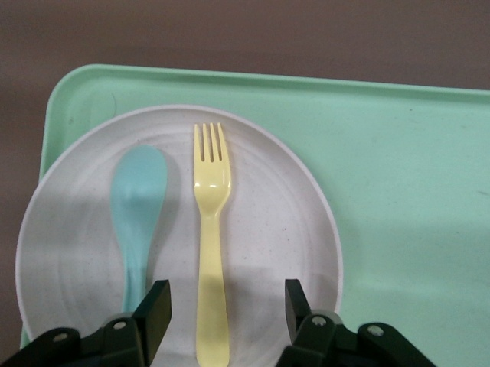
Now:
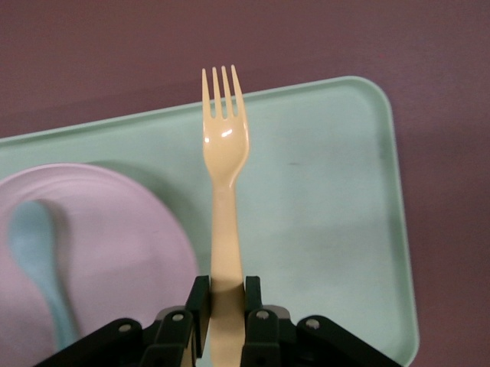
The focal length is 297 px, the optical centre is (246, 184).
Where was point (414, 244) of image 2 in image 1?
out of view
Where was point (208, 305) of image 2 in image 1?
on the gripper
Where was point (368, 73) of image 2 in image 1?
out of view
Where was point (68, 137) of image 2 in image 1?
[214, 87]
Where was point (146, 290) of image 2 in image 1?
[248, 301]
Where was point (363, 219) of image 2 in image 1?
out of view
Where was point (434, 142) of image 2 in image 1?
out of view
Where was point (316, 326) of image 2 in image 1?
on the gripper
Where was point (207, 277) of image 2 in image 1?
on the gripper
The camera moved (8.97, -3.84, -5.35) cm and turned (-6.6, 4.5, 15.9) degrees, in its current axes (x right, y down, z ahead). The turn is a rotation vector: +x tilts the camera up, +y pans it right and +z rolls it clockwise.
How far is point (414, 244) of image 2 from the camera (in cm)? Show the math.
In image 1: out of view, so can't triangulate
Depth by eye ≈ 26.2 cm
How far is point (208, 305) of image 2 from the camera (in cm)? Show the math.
In image 1: it moves with the camera, so can't triangulate
Depth by eye ≈ 14.5 cm
